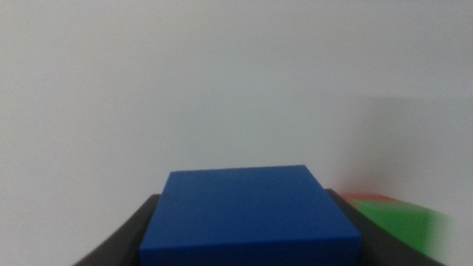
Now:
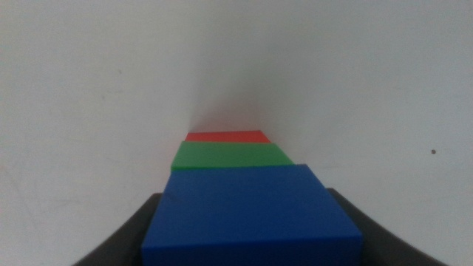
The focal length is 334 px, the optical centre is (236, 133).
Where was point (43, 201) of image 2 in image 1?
hidden
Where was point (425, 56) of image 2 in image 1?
out of view
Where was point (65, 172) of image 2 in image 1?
hidden
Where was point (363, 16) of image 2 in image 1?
out of view
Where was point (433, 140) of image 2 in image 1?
out of view
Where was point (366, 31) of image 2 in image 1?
out of view
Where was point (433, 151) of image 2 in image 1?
out of view
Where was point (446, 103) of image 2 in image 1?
out of view
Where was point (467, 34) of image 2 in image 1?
out of view
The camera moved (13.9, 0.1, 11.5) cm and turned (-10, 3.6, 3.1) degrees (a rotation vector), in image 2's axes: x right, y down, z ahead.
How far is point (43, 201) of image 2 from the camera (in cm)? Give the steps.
Match in image 1: hidden, so can't triangulate
Estimated depth ≈ 22.8 cm
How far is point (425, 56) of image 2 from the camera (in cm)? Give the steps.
Match in image 1: out of view, so can't triangulate
Estimated depth ≈ 24.1 cm
